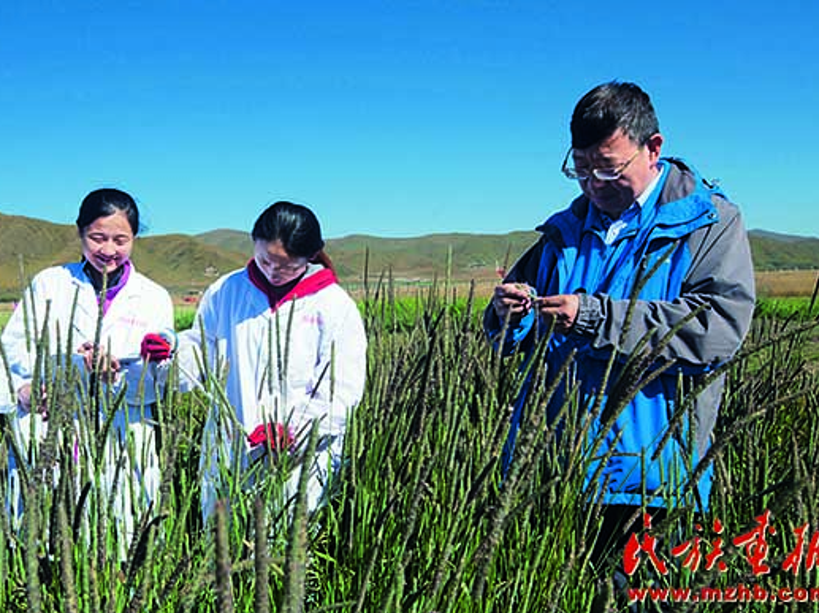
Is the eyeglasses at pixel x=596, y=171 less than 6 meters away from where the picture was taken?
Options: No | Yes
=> Yes
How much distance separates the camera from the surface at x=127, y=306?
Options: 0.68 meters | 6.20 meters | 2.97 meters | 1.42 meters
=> 2.97 meters
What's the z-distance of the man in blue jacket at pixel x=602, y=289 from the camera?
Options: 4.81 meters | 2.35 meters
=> 2.35 meters
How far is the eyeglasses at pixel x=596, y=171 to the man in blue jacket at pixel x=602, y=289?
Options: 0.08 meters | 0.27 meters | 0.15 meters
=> 0.27 meters
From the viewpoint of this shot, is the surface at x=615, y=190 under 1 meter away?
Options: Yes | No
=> No
